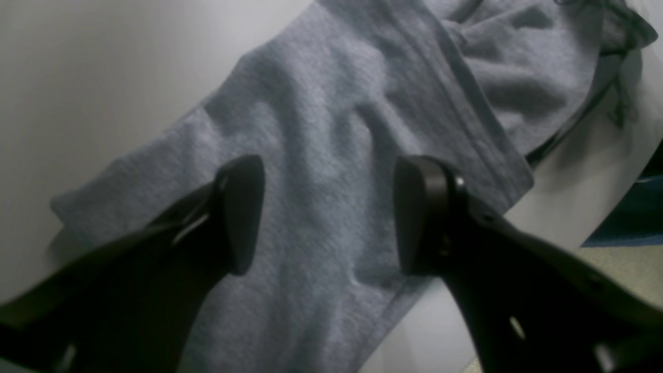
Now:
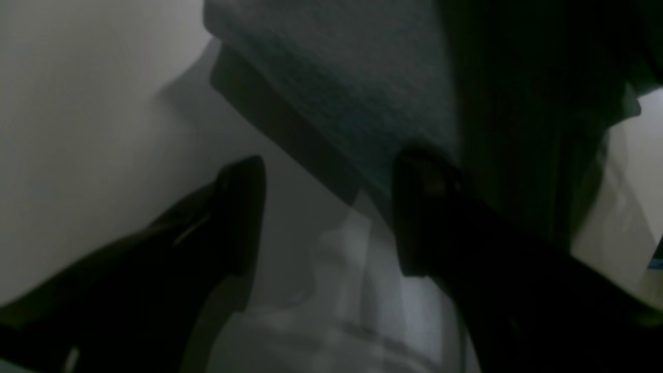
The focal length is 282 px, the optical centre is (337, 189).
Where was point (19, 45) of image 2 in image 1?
[16, 185]
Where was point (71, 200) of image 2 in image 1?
[51, 265]
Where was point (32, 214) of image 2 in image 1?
[33, 275]
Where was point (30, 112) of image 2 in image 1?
[26, 220]
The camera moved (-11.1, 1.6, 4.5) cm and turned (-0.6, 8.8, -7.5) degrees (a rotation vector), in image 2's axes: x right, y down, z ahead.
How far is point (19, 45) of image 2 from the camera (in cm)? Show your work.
Same point in image 1: (16, 185)
Lens distortion: too large to triangulate
Estimated depth: about 8.9 cm
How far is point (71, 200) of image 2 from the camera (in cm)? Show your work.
Same point in image 1: (51, 265)
Lens distortion: small
Corrected for the turn = (51, 265) rotated by (0.6, -8.8, 7.5) degrees = (-63, 228)
Disparity in x = -63 - 71 = -134 px
Pixels from centre = -63 - 337 = -400 px
Depth = (focal length * move right - pixels from centre * move ahead) / disparity = (282 * (-11.1) - (-400) * 4.5) / (-134) = (-3130.2 - (-1800)) / (-134) = -1330.2 / (-134) = 9.9 cm
